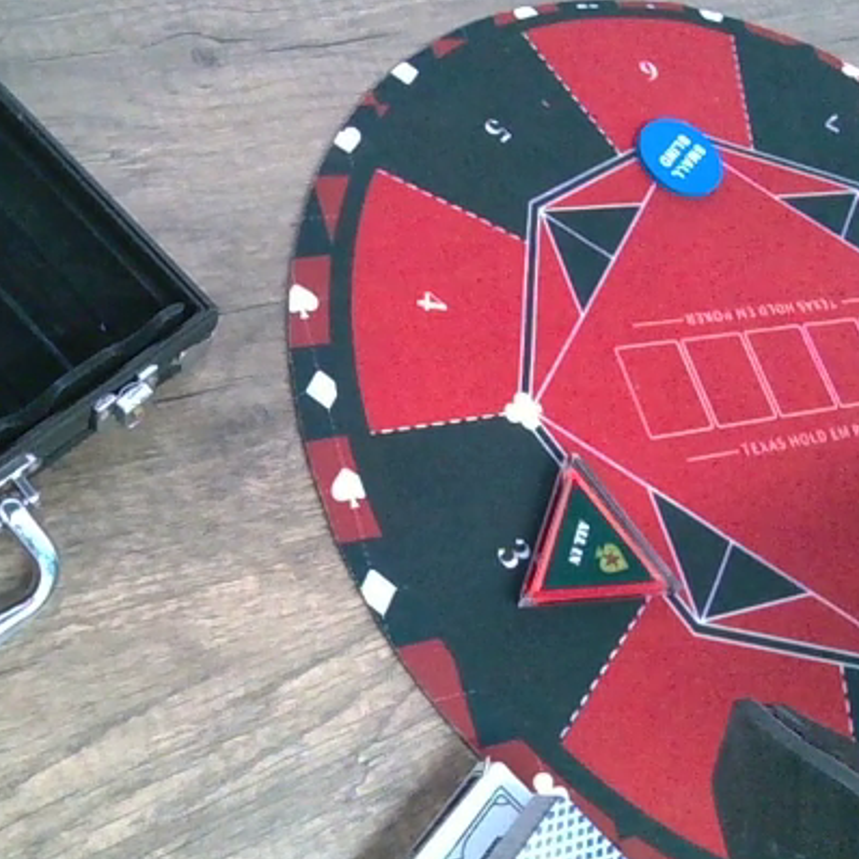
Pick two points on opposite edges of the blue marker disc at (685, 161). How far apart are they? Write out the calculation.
True size ~ 4.9 cm
Opposite edges: (648, 124), (713, 190)
Size in the image = sqrt((713 - 648)**2 + (190 - 124)**2) = 93 px
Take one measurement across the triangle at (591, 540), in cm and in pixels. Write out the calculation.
True size ~ 5.2 cm
Opposite edges: (587, 474), (596, 599)
Size in the image = sqrt((596 - 587)**2 + (599 - 474)**2) = 125 px
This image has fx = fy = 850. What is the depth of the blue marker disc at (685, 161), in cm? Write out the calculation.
Depth = focal length * true size / size in the image = 850 * 4.9 / 93 = 44.8 cm
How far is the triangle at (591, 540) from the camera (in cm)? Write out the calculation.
Depth = focal length * true size / size in the image = 850 * 5.2 / 125 = 35.4 cm
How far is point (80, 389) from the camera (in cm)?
28.7
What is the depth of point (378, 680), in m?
0.31
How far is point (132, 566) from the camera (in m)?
0.30
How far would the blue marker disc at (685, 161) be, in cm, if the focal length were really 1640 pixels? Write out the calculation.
Depth = focal length * true size / size in the image = 1640 * 4.9 / 93 = 86.4 cm
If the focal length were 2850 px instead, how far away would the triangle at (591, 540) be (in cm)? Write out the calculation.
Depth = focal length * true size / size in the image = 2850 * 5.2 / 125 = 118.6 cm
